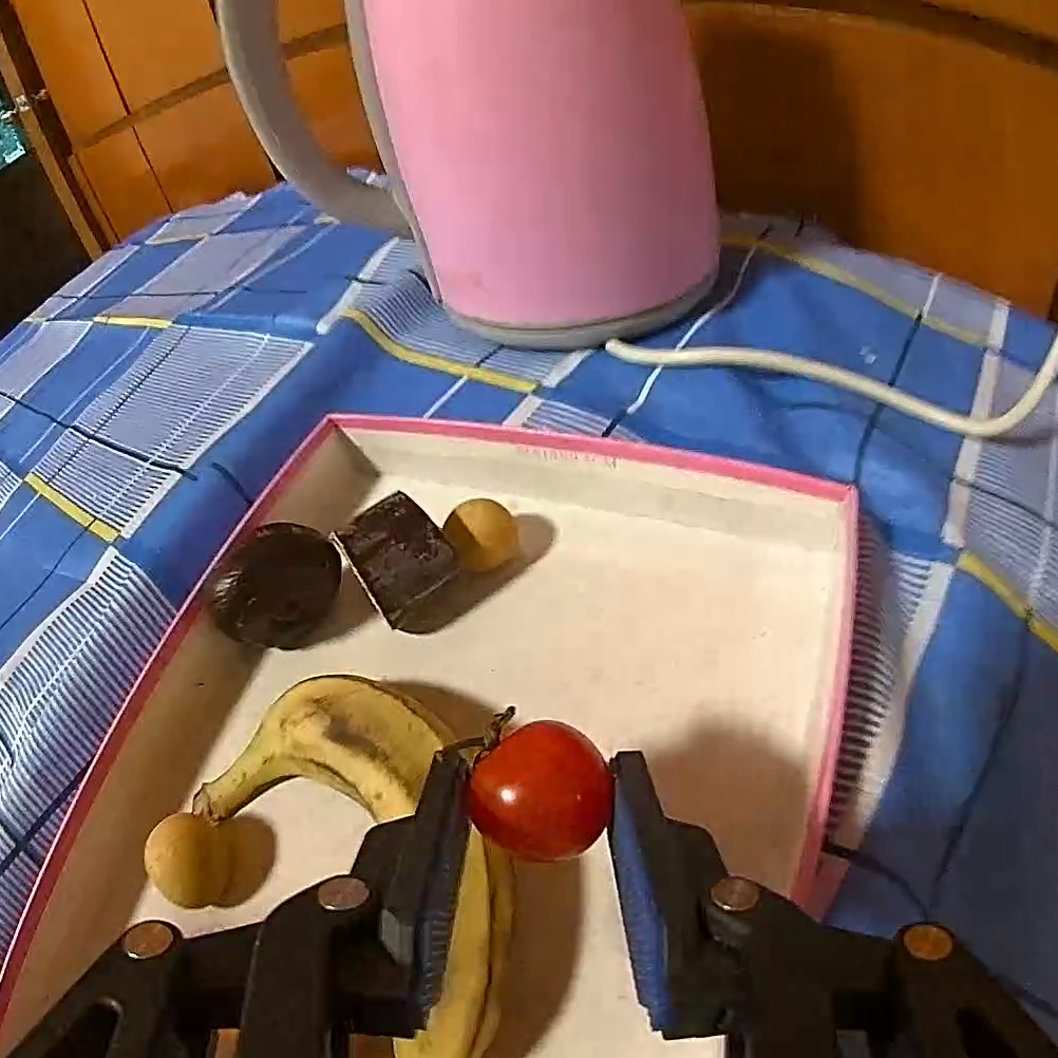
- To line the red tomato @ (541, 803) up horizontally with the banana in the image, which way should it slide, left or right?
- left
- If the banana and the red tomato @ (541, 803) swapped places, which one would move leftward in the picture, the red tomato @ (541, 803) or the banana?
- the red tomato
